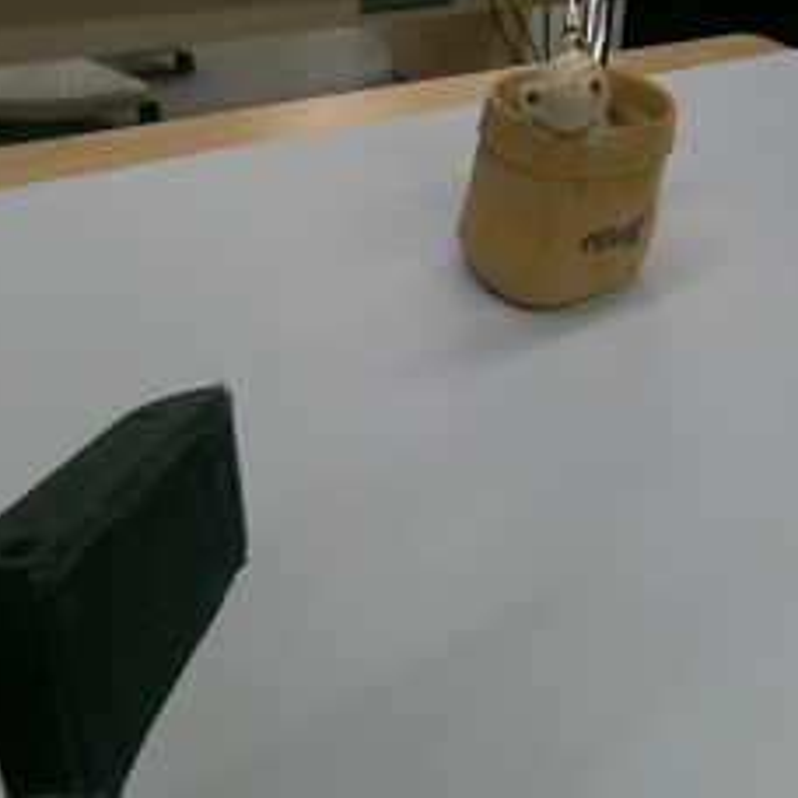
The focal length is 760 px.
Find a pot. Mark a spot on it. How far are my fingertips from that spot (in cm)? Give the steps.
Where the fingertips would meet: at (556, 427), depth ≈ 11.4 cm
Pot: at (565, 197), depth ≈ 28.6 cm
Ahead = object depth − fingertip depth = 28.6 − 11.4 = 17.2 cm
Right of the fingertips ≈ 1.8 cm
Down from the fingertips ≈ -7.5 cm
Total distance = √(ahead² + right² + down²) = √(17.2² + 1.8² + (-7.5)²) = 18.9 cm
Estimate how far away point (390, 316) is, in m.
0.309
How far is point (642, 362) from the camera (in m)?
0.300
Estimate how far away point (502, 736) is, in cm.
18.5
